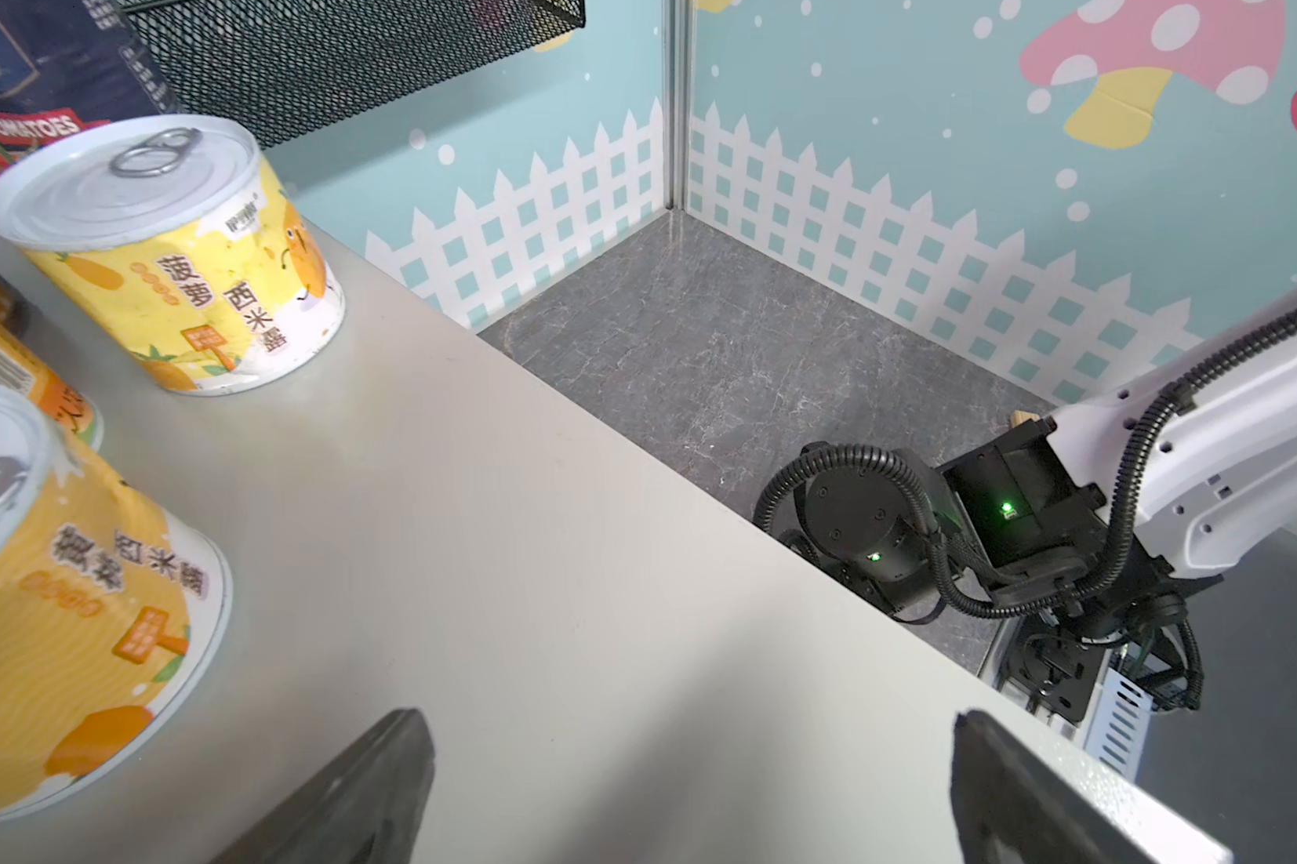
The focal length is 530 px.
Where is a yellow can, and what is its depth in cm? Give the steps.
Location: (150, 212)
Opposite edges: (102, 325), (260, 155)
Apparent span = sqrt((260 - 102)**2 + (325 - 155)**2) = 232 px
Real span ~ 7.3 cm
Distance from the camera = focal length * real span / apparent span = 530 * 7.3 / 232 = 16.7 cm
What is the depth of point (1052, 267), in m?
0.642
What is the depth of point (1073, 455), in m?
0.291
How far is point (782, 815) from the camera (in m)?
0.128
